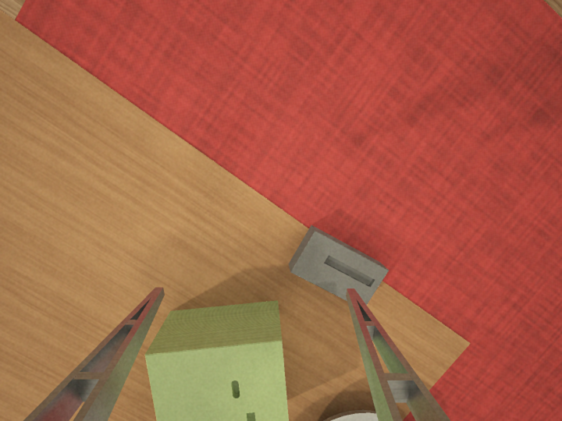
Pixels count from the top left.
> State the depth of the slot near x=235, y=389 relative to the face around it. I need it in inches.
0.2 inches.
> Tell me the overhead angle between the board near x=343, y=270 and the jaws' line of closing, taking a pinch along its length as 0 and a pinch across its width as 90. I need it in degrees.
29 degrees.
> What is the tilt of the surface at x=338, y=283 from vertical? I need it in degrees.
90 degrees.
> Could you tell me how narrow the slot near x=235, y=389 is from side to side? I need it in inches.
0.2 inches.
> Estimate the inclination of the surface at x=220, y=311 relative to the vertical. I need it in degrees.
0 degrees.
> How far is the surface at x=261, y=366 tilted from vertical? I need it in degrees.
90 degrees.
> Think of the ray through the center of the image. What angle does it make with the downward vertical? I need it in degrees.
11 degrees.
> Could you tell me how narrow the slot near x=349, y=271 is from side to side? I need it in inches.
0.3 inches.
